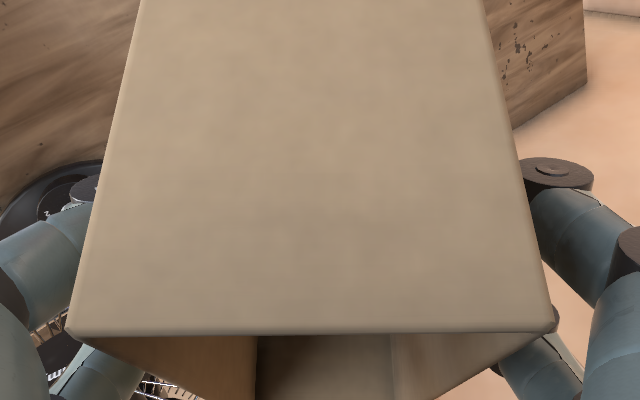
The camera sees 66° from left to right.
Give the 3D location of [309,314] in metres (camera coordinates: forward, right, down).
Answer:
(0.061, -0.001, 0.014)

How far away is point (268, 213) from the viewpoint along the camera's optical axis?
0.220 feet

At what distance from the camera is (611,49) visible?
2.570ft

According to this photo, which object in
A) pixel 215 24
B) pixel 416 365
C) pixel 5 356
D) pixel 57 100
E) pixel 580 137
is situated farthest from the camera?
pixel 580 137

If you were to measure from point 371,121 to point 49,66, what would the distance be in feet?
1.505

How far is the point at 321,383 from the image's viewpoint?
0.196m

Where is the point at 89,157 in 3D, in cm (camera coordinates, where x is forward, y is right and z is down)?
(49.0, -22.8, -4.2)

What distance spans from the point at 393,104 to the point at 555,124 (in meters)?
0.700

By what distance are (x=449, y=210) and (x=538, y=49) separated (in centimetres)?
69.3

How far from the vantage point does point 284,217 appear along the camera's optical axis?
6.7cm

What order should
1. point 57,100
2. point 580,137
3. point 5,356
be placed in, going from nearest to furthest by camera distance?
point 5,356, point 57,100, point 580,137

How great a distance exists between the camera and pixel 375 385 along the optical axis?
0.195 meters

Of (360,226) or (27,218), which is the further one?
(27,218)

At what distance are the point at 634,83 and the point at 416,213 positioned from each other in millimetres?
781

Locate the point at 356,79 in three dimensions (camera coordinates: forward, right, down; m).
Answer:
(0.078, 0.006, -0.019)

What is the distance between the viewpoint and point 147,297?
62mm

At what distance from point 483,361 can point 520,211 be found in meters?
0.030

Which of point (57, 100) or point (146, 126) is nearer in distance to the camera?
point (146, 126)

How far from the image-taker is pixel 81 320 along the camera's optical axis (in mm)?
61

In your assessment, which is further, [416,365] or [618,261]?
[416,365]

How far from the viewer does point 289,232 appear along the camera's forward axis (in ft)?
0.216

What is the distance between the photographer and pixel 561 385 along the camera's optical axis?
10.0 cm

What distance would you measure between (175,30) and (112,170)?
0.028 m
